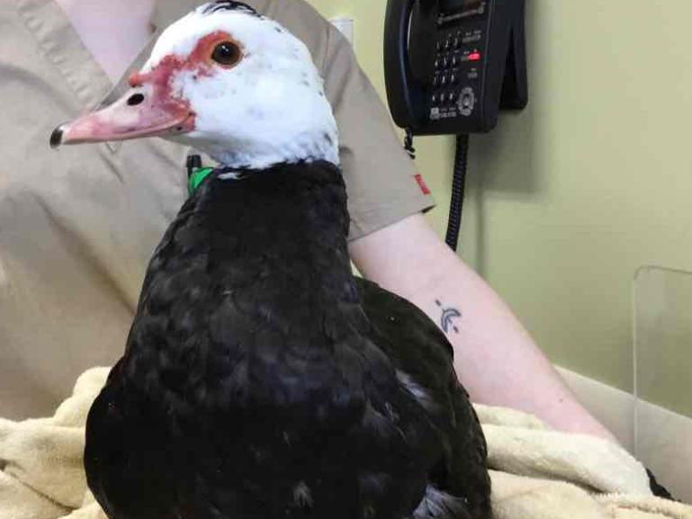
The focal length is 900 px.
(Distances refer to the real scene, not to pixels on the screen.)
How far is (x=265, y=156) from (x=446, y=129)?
1.52 ft

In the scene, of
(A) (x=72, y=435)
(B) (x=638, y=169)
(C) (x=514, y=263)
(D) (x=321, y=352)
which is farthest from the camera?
(C) (x=514, y=263)

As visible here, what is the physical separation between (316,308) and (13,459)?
0.26m

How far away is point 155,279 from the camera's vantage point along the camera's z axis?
423 millimetres

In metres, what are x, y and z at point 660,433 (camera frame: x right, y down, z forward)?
(0.25, 0.14, 0.75)

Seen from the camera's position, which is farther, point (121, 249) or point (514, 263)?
point (514, 263)

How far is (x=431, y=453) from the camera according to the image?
448 mm

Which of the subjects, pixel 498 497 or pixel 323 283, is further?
pixel 498 497

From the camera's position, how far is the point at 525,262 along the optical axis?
0.90 meters

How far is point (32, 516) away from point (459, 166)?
0.55 m

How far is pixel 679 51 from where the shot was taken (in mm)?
699

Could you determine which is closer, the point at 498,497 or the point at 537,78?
the point at 498,497

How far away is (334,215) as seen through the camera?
1.47ft

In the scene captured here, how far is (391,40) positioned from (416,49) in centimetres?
3

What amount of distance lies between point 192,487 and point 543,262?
0.55 meters

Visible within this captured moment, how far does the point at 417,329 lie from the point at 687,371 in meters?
0.28

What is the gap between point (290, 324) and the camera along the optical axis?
0.40 metres

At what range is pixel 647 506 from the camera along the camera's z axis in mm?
550

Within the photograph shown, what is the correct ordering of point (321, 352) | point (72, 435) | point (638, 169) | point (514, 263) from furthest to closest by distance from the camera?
point (514, 263) > point (638, 169) > point (72, 435) > point (321, 352)

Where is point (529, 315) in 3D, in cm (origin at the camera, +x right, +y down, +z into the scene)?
(18, 6, 90)

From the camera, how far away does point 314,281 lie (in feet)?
1.37

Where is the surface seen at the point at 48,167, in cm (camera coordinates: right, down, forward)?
(-21, -7, 63)

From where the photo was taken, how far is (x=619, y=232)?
77 centimetres
